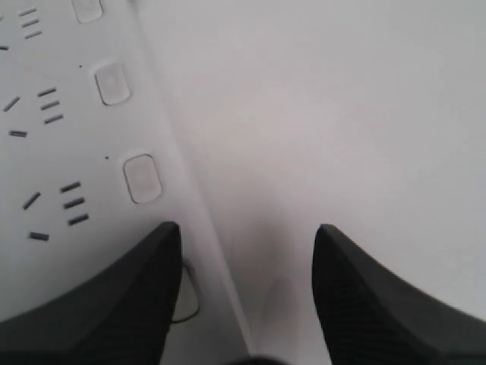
(1) Which way should I jog the tool to line it up with the strip at (46,151), left or right? Reply in plain English.
Solution: Measured against the claw, the strip at (46,151) lies left.
(2) i need the depth for the strip at (46,151)
Roughly is fine. Reply in plain English.
Solution: Seen from the camera, the strip at (46,151) lies at a depth of 0.13 metres.
(3) Where does the strip at (46,151) lie vertically with respect to the gripper's line of approach, according to the wrist camera? Roughly is fine. Reply in plain English.
Solution: Viewed through the wrist-mounted camera, the strip at (46,151) is displaced vertically from the gripper's boresight by 0.03 metres up.
